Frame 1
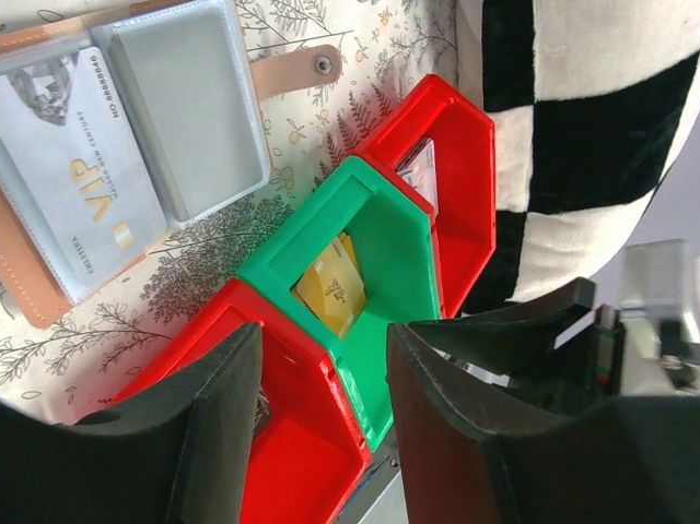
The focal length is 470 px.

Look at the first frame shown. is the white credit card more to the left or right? left
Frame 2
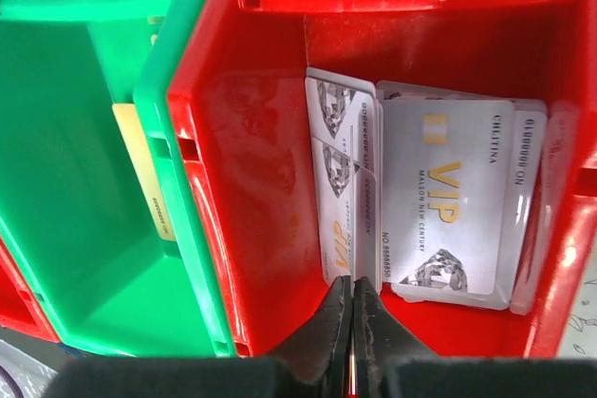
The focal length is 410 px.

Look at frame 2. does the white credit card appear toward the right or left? right
